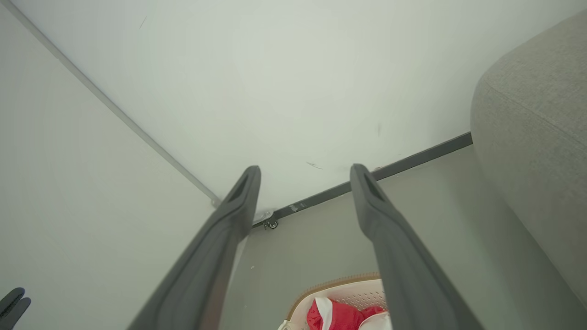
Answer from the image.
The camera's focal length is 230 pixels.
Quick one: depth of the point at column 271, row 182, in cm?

96.9 centimeters

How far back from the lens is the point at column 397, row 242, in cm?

7.3 centimeters

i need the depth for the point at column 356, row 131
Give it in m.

0.763 meters

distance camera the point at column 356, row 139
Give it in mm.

780 millimeters

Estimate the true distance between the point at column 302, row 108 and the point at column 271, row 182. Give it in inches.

14.2 inches

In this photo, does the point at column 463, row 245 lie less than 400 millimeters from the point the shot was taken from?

no

